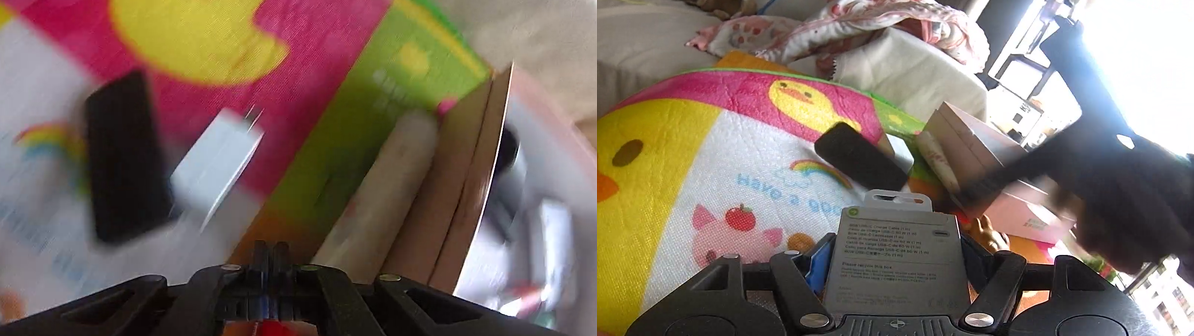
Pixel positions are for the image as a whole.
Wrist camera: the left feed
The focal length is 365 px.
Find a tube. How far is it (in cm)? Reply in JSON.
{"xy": [380, 186], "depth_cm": 17.1}
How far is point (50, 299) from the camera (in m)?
0.135
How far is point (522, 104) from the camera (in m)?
0.180
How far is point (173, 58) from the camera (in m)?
0.195
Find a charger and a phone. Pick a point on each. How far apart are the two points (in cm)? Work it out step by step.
Charger: at (219, 161), depth ≈ 15.4 cm
Phone: at (126, 156), depth ≈ 15.8 cm
Offset in the image plane ≈ 4.4 cm
Depth offset = 15.8 - 15.4 = 0.4 cm
Straight-line distance = √(offset in the image plane² + depth offset²) = √(4.4² + 0.4²) = 4.4 cm
